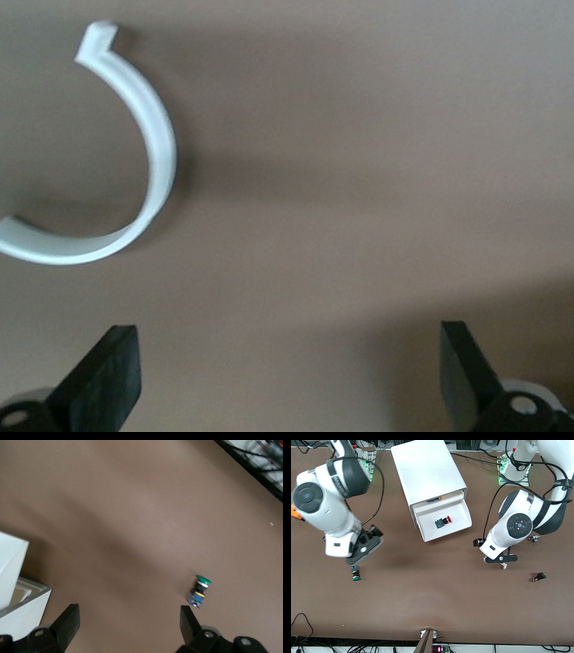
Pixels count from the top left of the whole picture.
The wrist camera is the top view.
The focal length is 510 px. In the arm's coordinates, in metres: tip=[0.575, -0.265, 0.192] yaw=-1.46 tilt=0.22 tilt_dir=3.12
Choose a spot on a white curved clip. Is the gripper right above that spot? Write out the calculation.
White curved clip: pixel (160, 157)
Spot straight below the gripper: (317, 145)
Error right in the picture ≈ -0.104 m
Error up in the picture ≈ -0.002 m
Picture right, in the arm's axes = (cos(yaw), sin(yaw)) = (cos(-1.46), sin(-1.46)) = (0.111, -0.994)
Picture up, in the arm's axes = (-sin(yaw), cos(yaw)) = (0.994, 0.111)
Move = error right × picture right + error up × picture up = -0.104 × (0.111, -0.994) + (-0.002) × (0.994, 0.111) = (-0.014, 0.103) m
Goal = tip + move = (0.575, -0.265) + (-0.014, 0.103) = (0.561, -0.162) m
Length of the move = √((-0.014)² + 0.103²) = 0.104 m
Lined up (within 0.02 m)? 0.104 ≥ 0.02, so no
